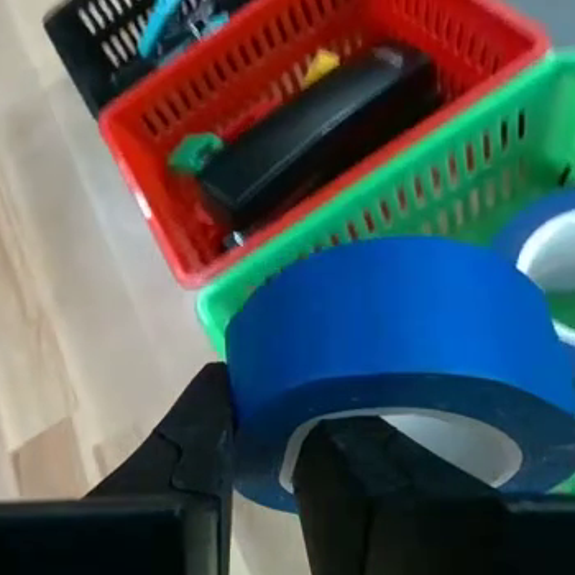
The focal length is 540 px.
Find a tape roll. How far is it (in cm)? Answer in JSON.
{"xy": [395, 331], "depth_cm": 7.7}
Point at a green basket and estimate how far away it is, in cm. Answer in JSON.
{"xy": [570, 128], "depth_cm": 18.4}
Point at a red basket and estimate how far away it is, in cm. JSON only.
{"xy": [234, 76], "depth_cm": 25.8}
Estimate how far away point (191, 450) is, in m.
0.069
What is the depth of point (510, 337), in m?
0.079
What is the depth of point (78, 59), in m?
0.304
